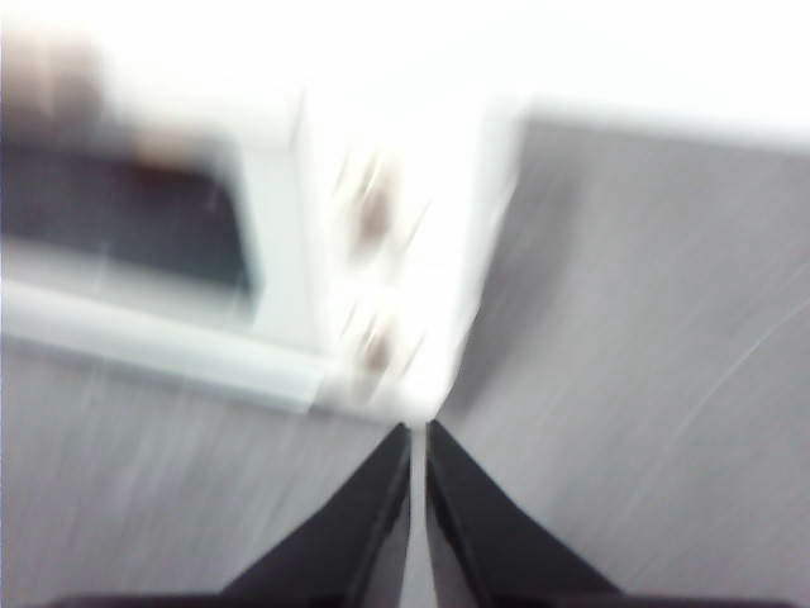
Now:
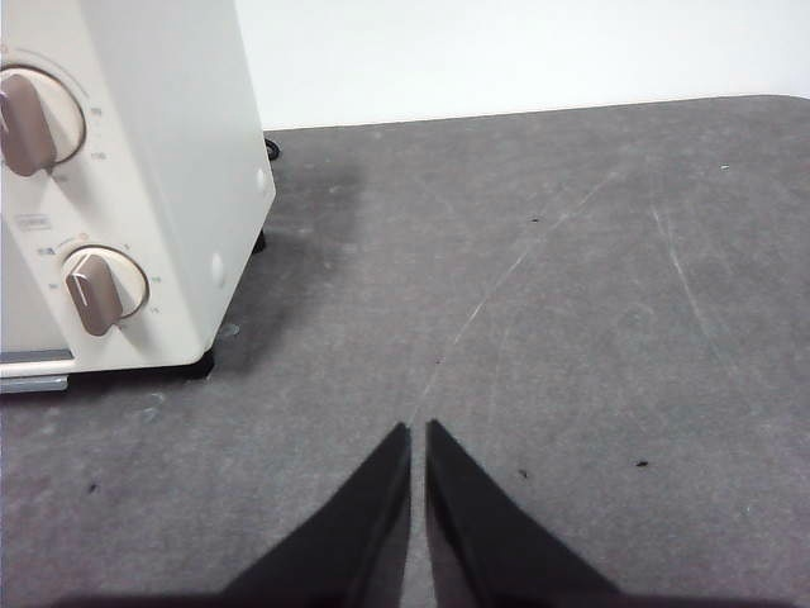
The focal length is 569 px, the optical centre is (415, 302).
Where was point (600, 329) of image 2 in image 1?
out of view
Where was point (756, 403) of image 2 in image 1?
out of view
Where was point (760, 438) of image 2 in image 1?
out of view
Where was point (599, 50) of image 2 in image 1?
out of view
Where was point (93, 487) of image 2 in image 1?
hidden
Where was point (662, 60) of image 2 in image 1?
out of view
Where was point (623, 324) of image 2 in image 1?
out of view
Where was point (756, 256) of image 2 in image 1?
out of view
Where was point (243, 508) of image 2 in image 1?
hidden
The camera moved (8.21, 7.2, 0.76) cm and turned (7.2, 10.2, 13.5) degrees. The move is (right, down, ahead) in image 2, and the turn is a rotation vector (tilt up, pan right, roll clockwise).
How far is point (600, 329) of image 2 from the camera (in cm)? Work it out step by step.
In image 1: out of view, so can't triangulate
Depth ≈ 33.3 cm
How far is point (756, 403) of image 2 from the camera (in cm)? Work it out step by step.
In image 1: out of view, so can't triangulate
Depth ≈ 27.8 cm
